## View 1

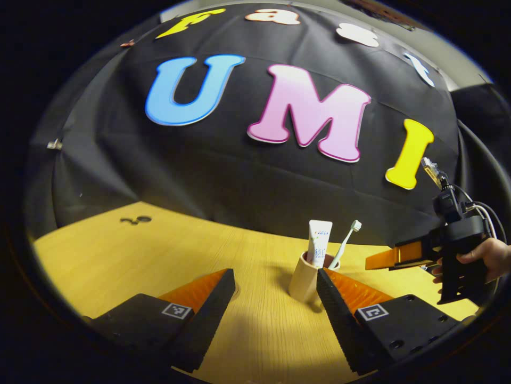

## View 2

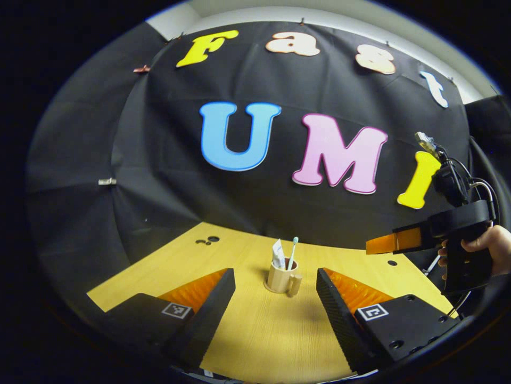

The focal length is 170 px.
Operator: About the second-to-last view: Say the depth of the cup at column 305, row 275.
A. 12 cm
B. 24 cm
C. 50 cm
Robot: B
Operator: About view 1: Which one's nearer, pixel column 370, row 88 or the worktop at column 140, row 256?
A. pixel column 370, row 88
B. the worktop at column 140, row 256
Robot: B
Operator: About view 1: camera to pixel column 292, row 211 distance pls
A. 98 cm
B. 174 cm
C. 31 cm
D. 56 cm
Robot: D
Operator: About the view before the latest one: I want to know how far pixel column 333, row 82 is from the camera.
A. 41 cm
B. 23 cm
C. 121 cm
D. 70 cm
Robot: A
